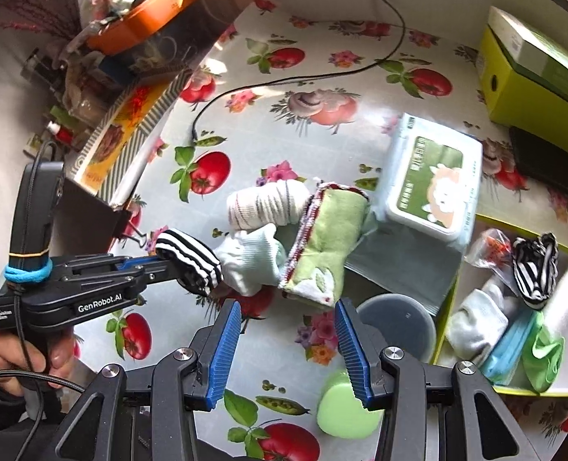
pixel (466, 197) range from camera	165 mm
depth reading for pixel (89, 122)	484 mm
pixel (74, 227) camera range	423 mm
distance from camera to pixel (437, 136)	191 mm
